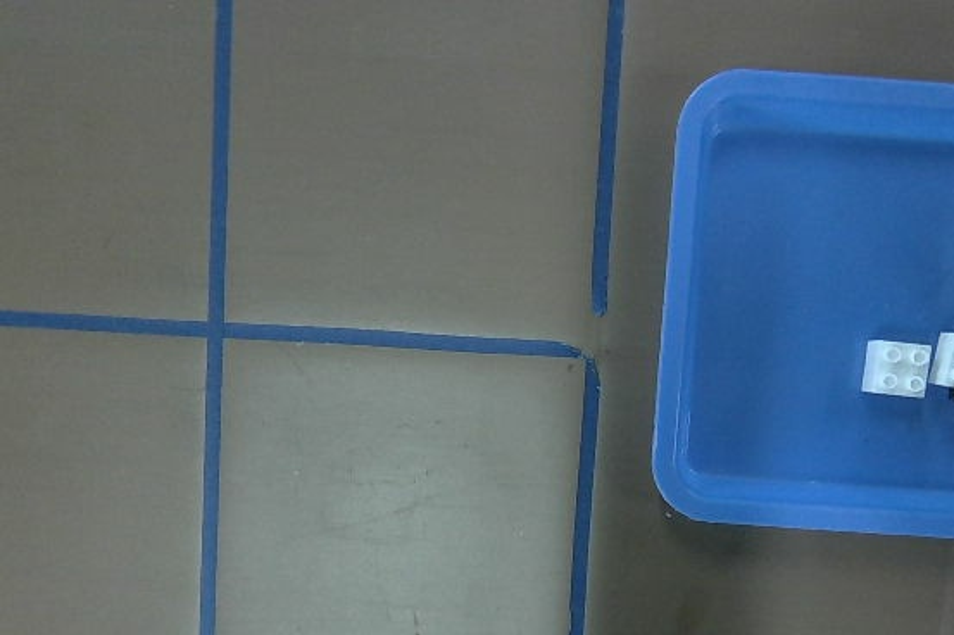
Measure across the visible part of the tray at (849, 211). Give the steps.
True size ~ 26.3 cm
Edge pixels: (876, 532), (904, 81)
Size in pixels = sqrt((904 - 876)**2 + (532 - 81)**2) = 452 px
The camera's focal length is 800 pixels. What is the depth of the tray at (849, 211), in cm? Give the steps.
Distance = focal length * true size / size in pixels = 800 * 26.3 / 452 = 46.5 cm
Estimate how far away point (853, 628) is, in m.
0.519
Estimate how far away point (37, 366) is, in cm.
51.0
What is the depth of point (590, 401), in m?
0.509
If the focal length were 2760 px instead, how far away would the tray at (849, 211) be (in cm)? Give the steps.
Distance = focal length * true size / size in pixels = 2760 * 26.3 / 452 = 160.6 cm
